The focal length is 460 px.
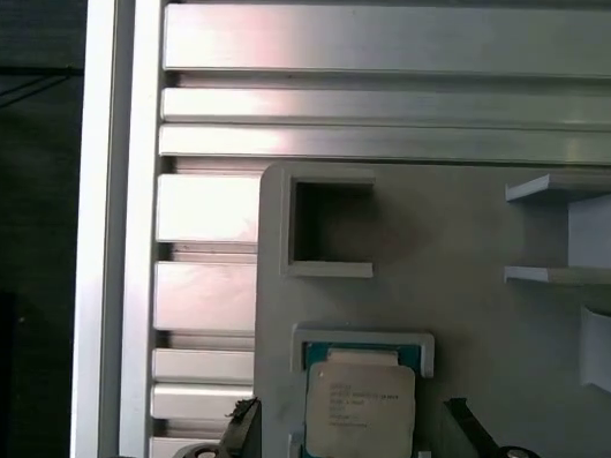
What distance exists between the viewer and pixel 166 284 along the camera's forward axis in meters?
0.210

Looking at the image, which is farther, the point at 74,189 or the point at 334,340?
the point at 74,189

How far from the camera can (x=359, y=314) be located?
0.648 feet

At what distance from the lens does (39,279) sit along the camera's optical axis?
1.074 metres

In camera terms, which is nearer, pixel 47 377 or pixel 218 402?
pixel 218 402

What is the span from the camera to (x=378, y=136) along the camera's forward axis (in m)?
0.206

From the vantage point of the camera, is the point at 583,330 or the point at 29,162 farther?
the point at 29,162

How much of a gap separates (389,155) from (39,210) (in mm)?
1098

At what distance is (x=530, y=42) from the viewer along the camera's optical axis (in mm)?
203

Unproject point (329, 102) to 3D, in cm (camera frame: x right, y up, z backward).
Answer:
(1.1, 5.8, -20.9)

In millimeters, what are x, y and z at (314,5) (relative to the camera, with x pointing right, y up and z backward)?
(4, 103, -211)

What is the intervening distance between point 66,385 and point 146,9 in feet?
3.506

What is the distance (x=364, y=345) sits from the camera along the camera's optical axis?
0.608ft

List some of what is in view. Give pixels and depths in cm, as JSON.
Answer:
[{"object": "cpu", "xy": [360, 412], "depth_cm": 18.0}]

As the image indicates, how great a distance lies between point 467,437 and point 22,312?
118.8cm

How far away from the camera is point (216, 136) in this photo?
0.695 ft

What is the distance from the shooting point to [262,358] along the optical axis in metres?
0.199

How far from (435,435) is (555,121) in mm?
149
